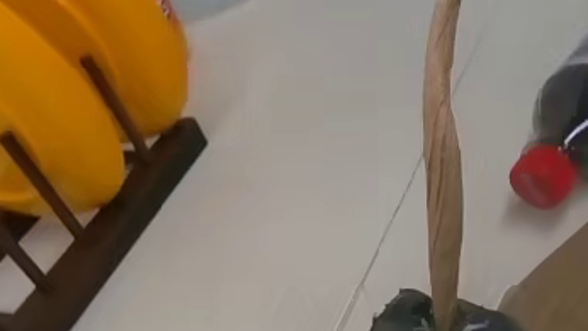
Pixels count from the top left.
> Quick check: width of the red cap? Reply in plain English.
Close to 3.0 cm.
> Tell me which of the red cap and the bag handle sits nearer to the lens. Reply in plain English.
It looks like the bag handle is nearer.
